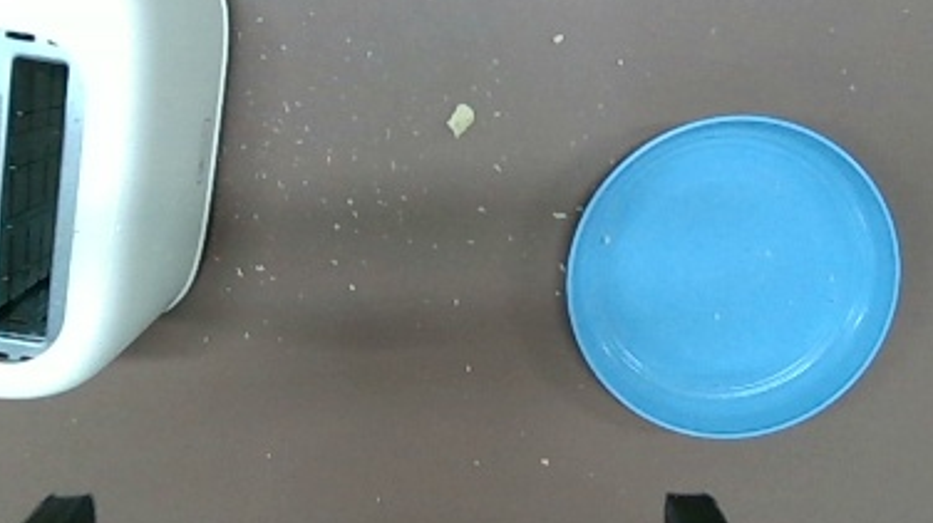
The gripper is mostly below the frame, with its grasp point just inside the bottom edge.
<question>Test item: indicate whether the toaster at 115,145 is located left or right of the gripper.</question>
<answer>Left, as far as I can tell.</answer>
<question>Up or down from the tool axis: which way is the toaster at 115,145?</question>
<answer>You'd move up.</answer>
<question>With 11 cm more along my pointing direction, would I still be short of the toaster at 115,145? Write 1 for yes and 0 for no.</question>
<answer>1</answer>
